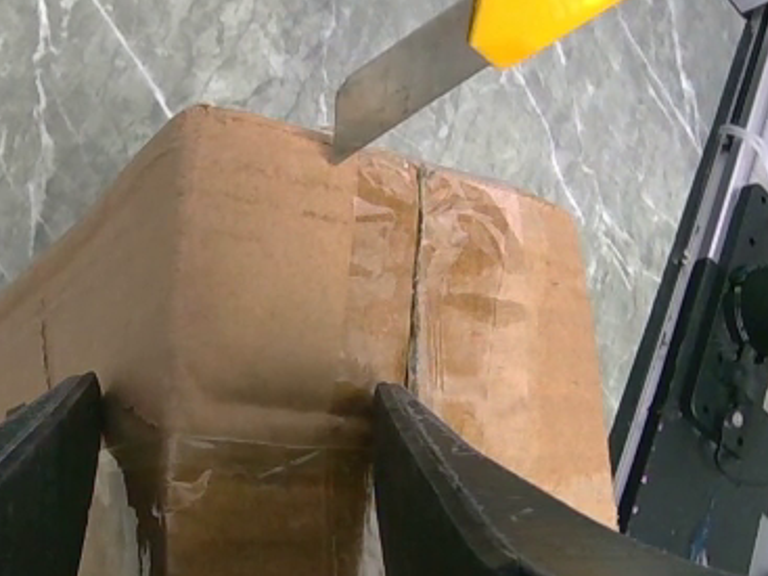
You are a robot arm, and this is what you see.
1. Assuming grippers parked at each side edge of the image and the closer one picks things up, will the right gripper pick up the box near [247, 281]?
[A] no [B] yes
[A] no
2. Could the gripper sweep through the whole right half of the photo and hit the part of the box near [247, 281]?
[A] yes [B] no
[B] no
